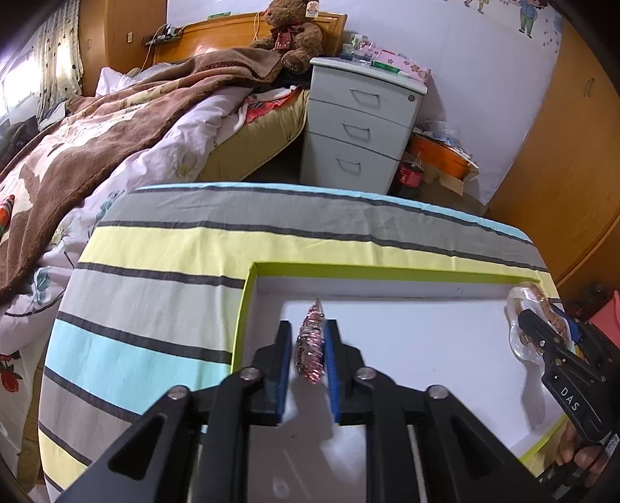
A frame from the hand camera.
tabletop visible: yes
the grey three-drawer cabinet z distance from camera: 73.0 cm
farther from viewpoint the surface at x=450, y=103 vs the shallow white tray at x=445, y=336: the surface at x=450, y=103
